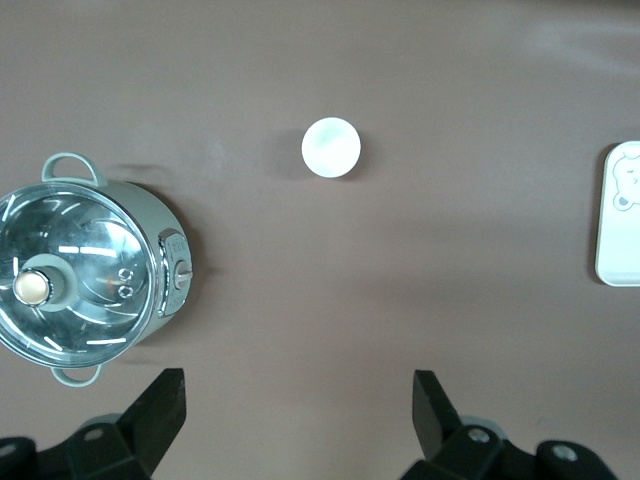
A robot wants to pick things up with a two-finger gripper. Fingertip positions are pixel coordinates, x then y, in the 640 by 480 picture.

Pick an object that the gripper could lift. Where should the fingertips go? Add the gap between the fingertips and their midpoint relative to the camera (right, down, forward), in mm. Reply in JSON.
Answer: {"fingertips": [[299, 150], [363, 150]], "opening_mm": 90, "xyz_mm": [11, -132, 545]}

